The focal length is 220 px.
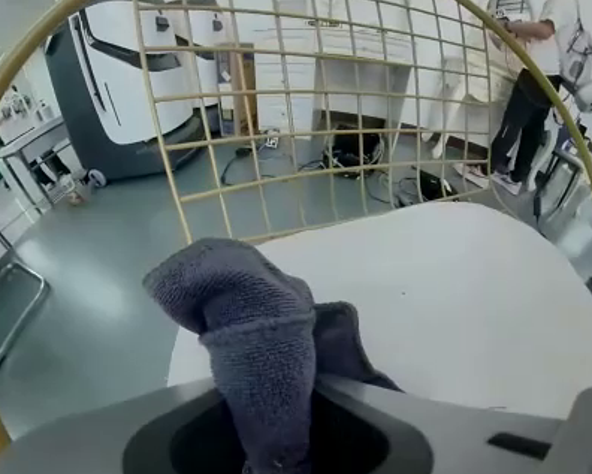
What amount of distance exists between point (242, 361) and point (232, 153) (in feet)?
5.070

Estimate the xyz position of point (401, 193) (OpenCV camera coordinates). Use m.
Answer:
(0.568, -0.238, 1.177)

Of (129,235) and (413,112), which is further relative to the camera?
(413,112)

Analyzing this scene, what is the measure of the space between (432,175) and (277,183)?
83.6 cm

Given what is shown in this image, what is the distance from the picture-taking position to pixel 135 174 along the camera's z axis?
1157 millimetres

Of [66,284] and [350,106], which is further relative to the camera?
[350,106]

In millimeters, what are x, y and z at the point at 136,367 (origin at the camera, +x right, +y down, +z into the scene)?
(-464, 378, 501)

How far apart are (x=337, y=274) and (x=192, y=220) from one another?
3.079ft

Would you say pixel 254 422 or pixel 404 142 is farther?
pixel 404 142

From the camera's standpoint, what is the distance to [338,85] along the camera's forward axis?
1.827 m

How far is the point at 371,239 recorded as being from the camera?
0.218 metres

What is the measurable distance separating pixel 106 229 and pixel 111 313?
20.33 inches

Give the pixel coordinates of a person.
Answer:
(534, 47)

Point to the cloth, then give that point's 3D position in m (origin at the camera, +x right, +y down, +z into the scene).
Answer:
(263, 368), at (-0.010, 0.043, 0.066)

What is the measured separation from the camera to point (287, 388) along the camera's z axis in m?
0.067

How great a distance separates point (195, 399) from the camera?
0.209 ft

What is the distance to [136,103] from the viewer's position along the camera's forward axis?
36.78 inches

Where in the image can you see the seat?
(462, 278)

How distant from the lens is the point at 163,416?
0.054m

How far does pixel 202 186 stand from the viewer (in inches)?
45.54
